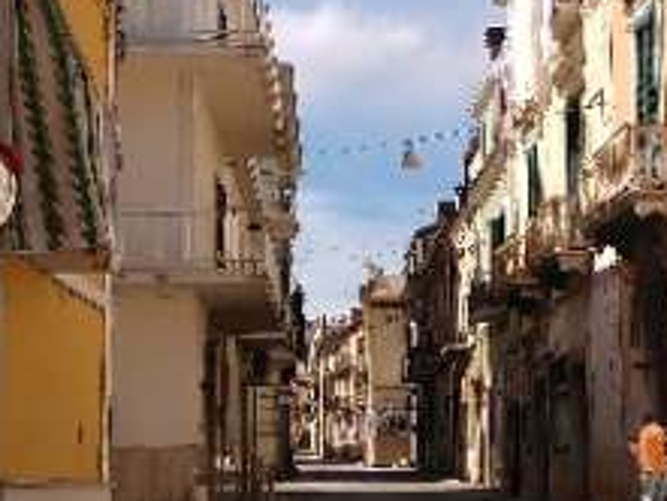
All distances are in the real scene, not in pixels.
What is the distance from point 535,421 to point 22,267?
2842 cm

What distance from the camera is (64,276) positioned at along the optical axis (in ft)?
40.9

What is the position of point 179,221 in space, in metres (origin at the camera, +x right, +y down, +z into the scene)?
(-2.23, -0.42, 25.51)

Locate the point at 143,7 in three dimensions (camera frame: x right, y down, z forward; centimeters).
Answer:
(-277, -356, 2563)

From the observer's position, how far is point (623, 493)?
28.5 meters

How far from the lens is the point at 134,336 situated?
2550 cm

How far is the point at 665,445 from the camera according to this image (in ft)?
77.1

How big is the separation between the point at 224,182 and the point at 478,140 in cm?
2504

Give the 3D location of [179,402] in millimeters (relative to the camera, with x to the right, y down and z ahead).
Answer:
(-2261, 2258, 25827)

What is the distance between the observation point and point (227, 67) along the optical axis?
2593 centimetres

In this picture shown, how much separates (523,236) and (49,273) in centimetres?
2631

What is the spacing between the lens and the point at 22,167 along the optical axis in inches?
386

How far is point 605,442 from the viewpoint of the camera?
29.9m

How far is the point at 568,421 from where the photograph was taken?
34.5 meters

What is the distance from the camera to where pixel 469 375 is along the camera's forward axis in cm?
5847
